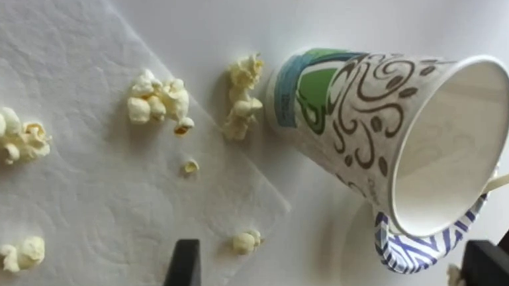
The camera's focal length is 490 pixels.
Q: From end to end, how long is the paper cup at (394, 116) in centimeters? Return JSON.
A: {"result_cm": 11.7}
Q: Estimate how far the paper cup at (394, 116) lies from the white napkin at (9, 39) in the physical scene. Report lengths in centimeters. Return JSON.
A: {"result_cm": 16.8}
Q: Ignore everything else; how wide is the paper cup at (394, 116) in centimeters? Return JSON.
A: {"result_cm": 7.8}
Q: How much distance separates the camera from the white napkin at (9, 39) in centimeters? Return JSON.
A: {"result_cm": 20.6}
